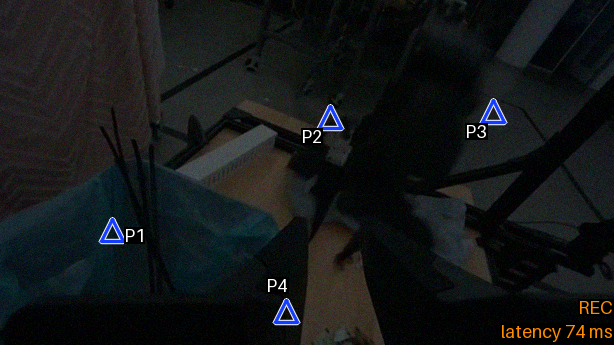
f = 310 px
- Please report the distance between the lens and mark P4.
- 61 millimetres.
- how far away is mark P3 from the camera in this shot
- 3938 millimetres.
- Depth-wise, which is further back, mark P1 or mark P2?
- Mark P2.
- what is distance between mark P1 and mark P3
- 4516 millimetres.
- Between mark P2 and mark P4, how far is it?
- 2665 millimetres.
